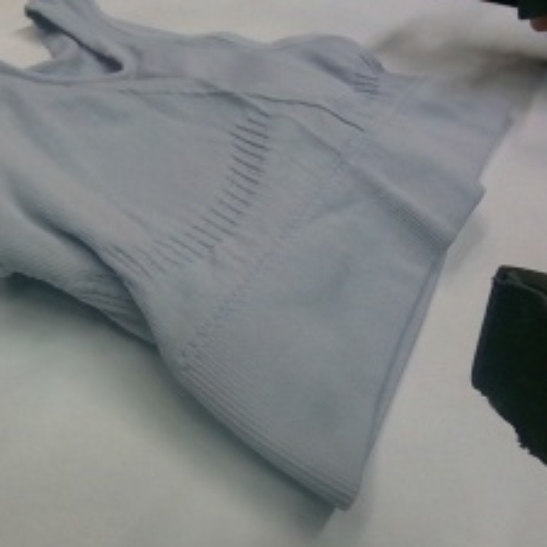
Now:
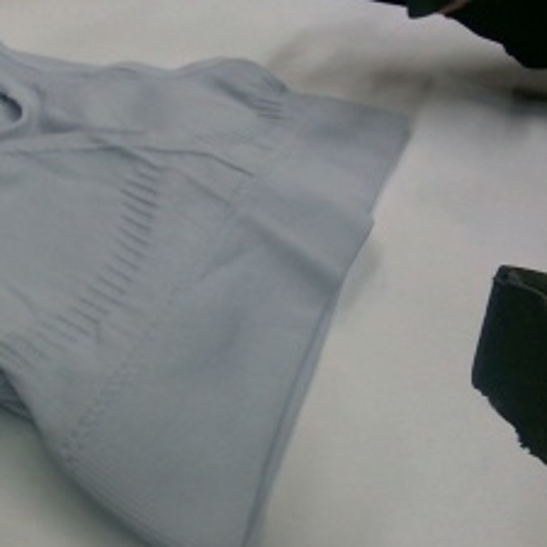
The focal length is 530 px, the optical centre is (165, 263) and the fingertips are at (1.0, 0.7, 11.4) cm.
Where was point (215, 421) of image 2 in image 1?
[327, 355]
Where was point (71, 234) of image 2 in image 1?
[181, 169]
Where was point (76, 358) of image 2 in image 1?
[193, 275]
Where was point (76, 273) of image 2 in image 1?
[188, 203]
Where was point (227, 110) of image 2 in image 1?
[323, 81]
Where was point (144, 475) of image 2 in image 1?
[259, 392]
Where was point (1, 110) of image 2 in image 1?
[98, 67]
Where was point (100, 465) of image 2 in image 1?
[218, 375]
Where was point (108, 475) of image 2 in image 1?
[224, 386]
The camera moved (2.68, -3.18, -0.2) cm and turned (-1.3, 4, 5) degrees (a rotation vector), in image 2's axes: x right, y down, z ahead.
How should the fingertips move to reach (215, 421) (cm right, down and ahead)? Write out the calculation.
In image 1: (327, 355)
Lens distortion: small
With the camera's turn undone = (327, 355) rotated by (1.3, -4, -5) degrees = (294, 329)
Disparity in y = 329 − 421 = -92 px
Pixels from centre = 329 − 263 = 66 px
Depth = (focal length × move down − pixels from centre × move ahead) / disparity = (530 × (-3.18) − 66 × (-0.2)) / (-92) = (-1685.4 − (-13.2)) / (-92) = -1672.2 / (-92) = 18.2 cm
Right of the camera = (x − centre x) × depth / focal length = (215 − 165) × 18.2 / 530 = 1.7 cm
Down from the camera = (y − centre y) × depth / focal length = (421 − 263) × 18.2 / 530 = 5.4 cm
Offset = (right, down, depth) − fingertips = (1.7, 5.4, 18.2) − (1.0, 0.7, 11.4) = (0.7, 4.7, 6.8) cm
Between the fingers? no
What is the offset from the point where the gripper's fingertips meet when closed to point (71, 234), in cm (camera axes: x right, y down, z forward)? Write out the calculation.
In image 1: (181, 169)
Lens distortion: small
With the camera's turn undone = (181, 169) rotated by (1.3, -4, -5) degrees = (135, 157)
Disparity in y = 157 − 234 = -77 px
Pixels from centre = 157 − 263 = -106 px
Depth = (focal length × move down − pixels from centre × move ahead) / disparity = (530 × (-3.18) − (-106) × (-0.2)) / (-77) = (-1685.4 − 21.2) / (-77) = -1706.6 / (-77) = 22.2 cm
Right of the camera = (x − centre x) × depth / focal length = (71 − 165) × 22.2 / 530 = -3.9 cm
Down from the camera = (y − centre y) × depth / focal length = (234 − 263) × 22.2 / 530 = -1.2 cm
Offset = (right, down, depth) − fingertips = (-3.9, -1.2, 22.2) − (1.0, 0.7, 11.4) = (-4.9, -1.9, 10.8) cm
Between the fingers? no
